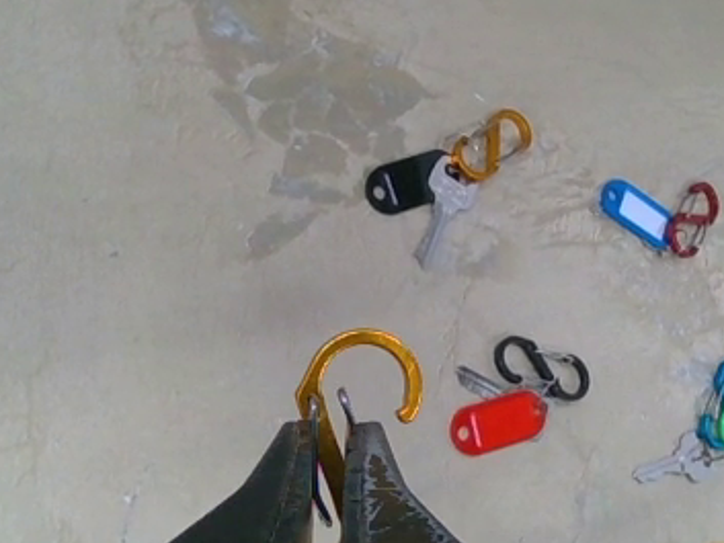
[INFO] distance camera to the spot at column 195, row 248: 0.315 meters.
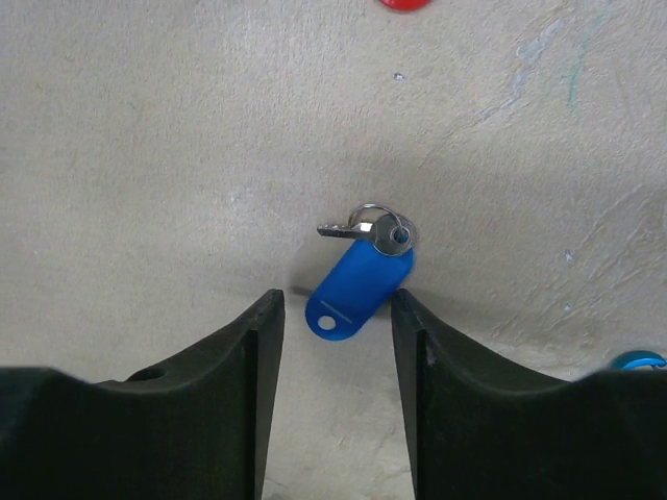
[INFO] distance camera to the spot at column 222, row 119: 0.135 meters.
